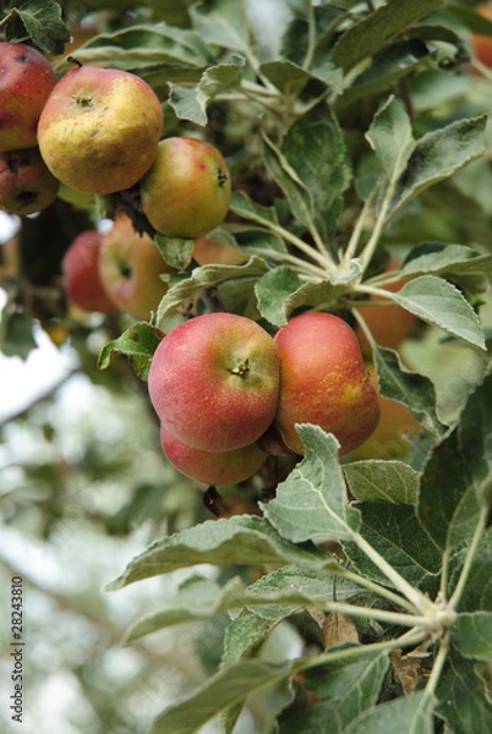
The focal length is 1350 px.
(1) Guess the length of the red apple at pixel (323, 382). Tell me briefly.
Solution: 6.9 centimetres, roughly.
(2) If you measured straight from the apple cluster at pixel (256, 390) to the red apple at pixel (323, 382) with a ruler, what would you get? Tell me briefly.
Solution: Estimated: 3.3 centimetres.
